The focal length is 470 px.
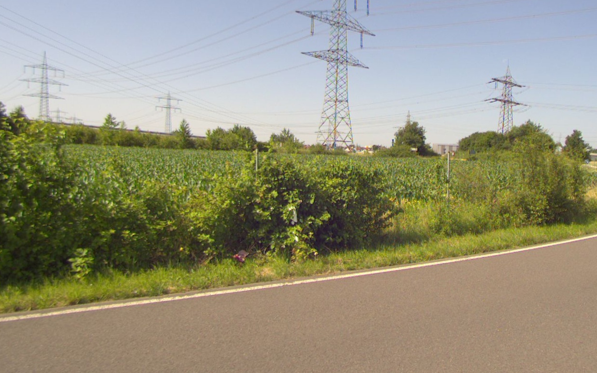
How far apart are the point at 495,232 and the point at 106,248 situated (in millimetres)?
8317

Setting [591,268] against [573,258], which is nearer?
[591,268]

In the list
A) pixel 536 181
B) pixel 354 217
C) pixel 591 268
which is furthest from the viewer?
pixel 536 181

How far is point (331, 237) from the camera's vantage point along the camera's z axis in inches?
359

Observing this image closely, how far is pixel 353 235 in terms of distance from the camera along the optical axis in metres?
9.23

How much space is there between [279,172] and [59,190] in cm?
344

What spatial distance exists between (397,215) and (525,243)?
2.82 meters

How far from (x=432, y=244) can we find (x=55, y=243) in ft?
21.1

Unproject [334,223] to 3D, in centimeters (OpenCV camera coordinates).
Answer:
(71, 68, 907)

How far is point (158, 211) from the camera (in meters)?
7.77

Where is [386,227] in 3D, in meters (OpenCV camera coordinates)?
(1.96, 0.87, 10.35)

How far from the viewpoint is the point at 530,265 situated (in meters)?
7.62

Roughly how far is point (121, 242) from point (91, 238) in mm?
453

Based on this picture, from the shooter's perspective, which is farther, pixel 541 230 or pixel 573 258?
pixel 541 230

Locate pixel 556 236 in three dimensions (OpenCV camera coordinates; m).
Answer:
(6.15, 1.15, 10.95)

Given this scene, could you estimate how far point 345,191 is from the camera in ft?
29.3

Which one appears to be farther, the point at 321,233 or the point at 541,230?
the point at 541,230

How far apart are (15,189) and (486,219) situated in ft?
33.8

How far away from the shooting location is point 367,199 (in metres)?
9.38

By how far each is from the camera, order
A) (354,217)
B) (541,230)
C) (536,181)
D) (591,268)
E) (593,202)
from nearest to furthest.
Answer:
(591,268), (354,217), (541,230), (536,181), (593,202)

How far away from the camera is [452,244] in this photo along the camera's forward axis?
9.19 metres

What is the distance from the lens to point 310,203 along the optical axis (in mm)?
8668

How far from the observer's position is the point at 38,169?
6895 millimetres
